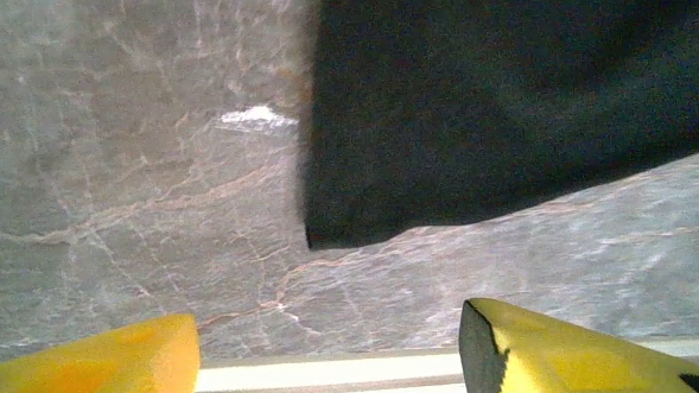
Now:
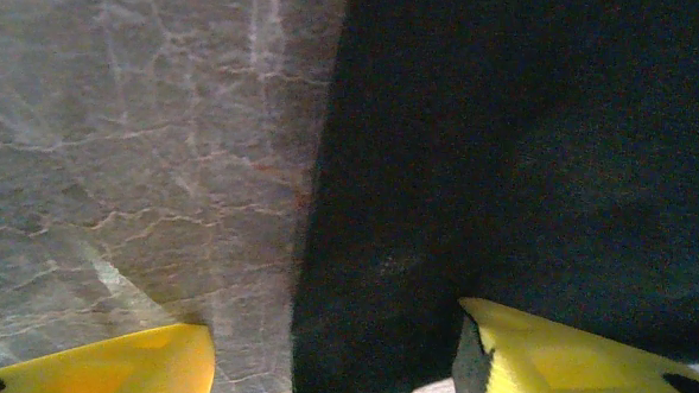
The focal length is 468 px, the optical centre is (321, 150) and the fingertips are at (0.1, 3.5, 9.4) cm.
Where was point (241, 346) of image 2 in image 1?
[267, 222]
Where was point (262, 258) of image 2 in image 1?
[281, 142]
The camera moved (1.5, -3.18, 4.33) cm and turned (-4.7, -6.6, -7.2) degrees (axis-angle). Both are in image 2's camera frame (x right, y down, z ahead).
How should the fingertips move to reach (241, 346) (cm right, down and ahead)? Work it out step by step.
Same point in image 1: (267, 222)
Lens distortion: small
Corrected for the turn = (267, 222) rotated by (4.7, 6.6, 7.2) degrees = (315, 179)
Parallax in y = 179 - 346 = -167 px
Pixels from centre = 179 - 150 = 29 px
Depth = (focal length · move down - pixels from centre · move ahead) / parallax = (468 · (-3.18) - 29 · 4.33) / (-167) = (-1488.24 - 125.57) / (-167) = -1613.81 / (-167) = 9.7 cm
Right of the camera = (x - centre x) · depth / focal length = (241 - 321) · 9.7 / 468 = -1.7 cm
Down from the camera = (y - centre y) · depth / focal length = (346 - 150) · 9.7 / 468 = 4.1 cm
From the fingertips = (right, down, depth) - fingertips = (-1.7, 4.1, 9.7) - (0.1, 3.5, 9.4) = (-1.8, 0.6, 0.3) cm
Would the fingertips close on that exact spot? yes
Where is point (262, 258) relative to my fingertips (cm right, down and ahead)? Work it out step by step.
Same point in image 1: (281, 142)
Lens distortion: small
Corrected for the turn = (281, 142) rotated by (4.7, 6.6, 7.2) degrees = (339, 102)
Parallax in y = 102 - 258 = -156 px
Pixels from centre = 102 - 150 = -48 px
Depth = (focal length · move down - pixels from centre · move ahead) / parallax = (468 · (-3.18) - (-48) · 4.33) / (-156) = (-1488.24 - (-207.84)) / (-156) = -1280.4 / (-156) = 8.2 cm
Right of the camera = (x - centre x) · depth / focal length = (262 - 321) · 8.2 / 468 = -1.0 cm
Down from the camera = (y - centre y) · depth / focal length = (258 - 150) · 8.2 / 468 = 1.9 cm
From the fingertips = (right, down, depth) - fingertips = (-1.0, 1.9, 8.2) - (0.1, 3.5, 9.4) = (-1.1, -1.6, -1.2) cm
Would the fingertips close on that exact spot? no
